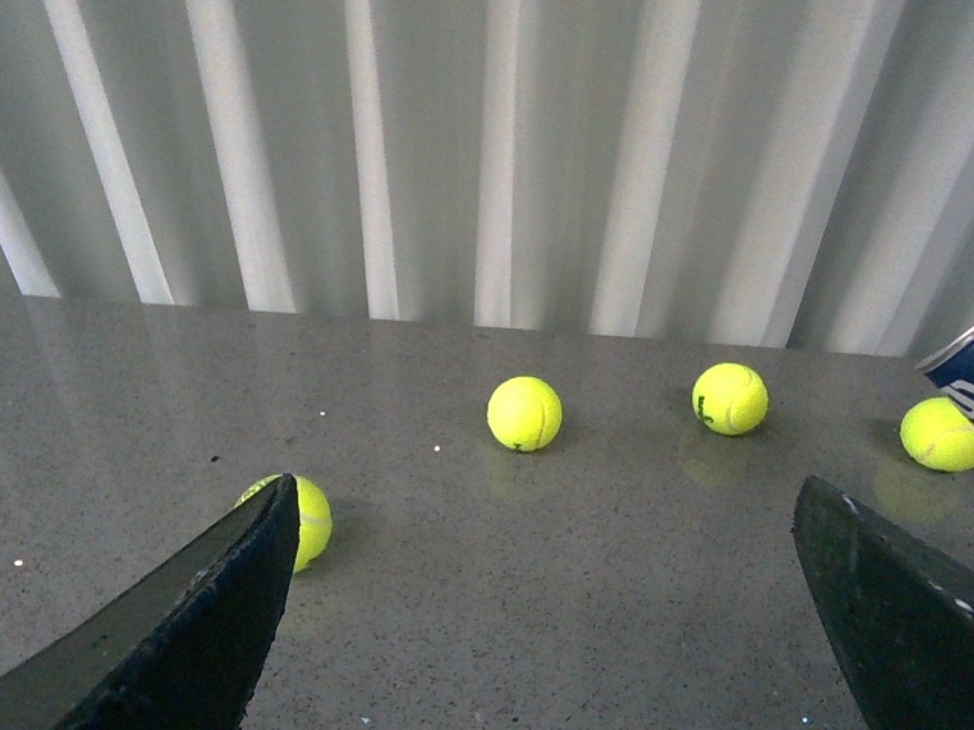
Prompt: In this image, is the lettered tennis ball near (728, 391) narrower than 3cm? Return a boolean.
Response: false

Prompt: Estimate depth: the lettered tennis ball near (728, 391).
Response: About 57.1cm from the camera.

